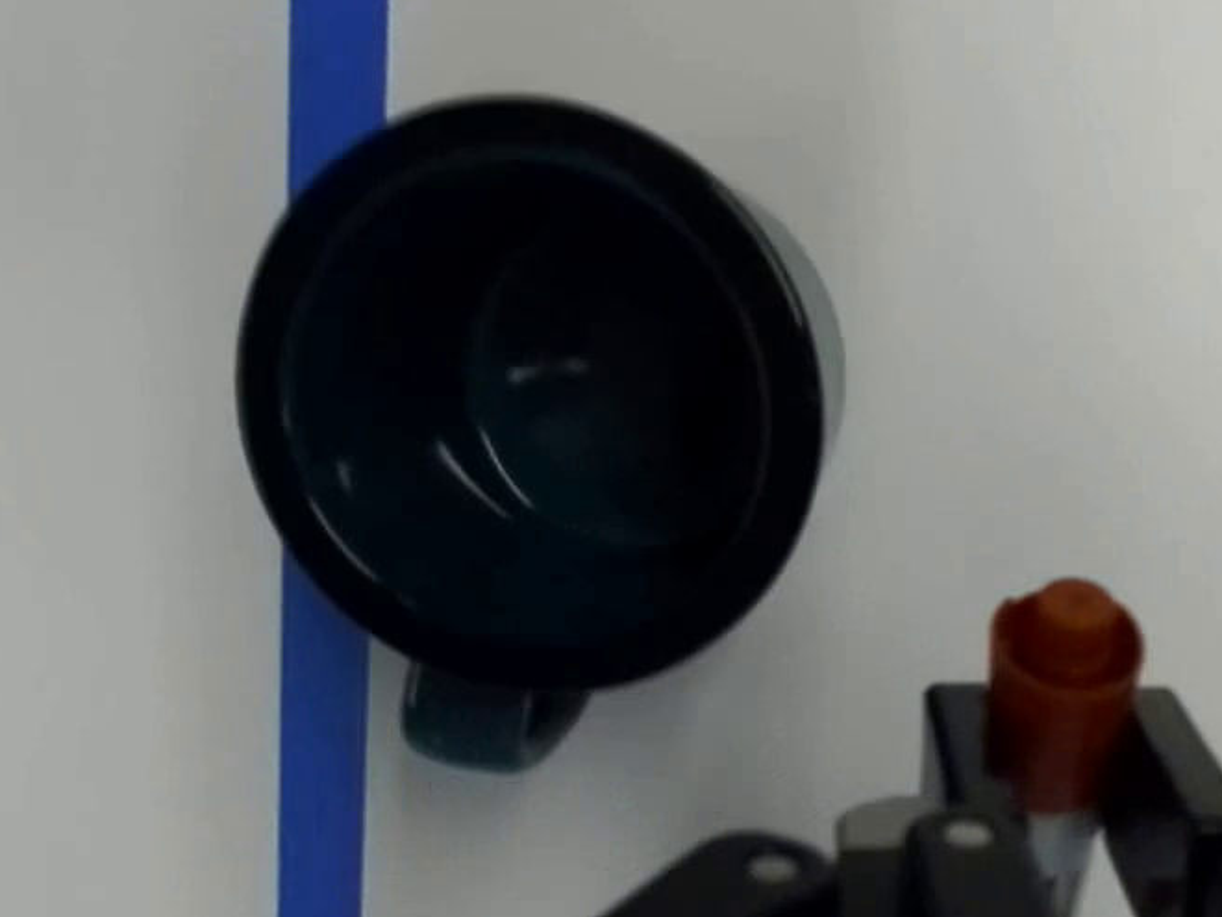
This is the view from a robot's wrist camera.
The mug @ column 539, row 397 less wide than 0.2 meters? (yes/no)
Yes.
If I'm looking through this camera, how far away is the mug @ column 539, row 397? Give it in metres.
0.311
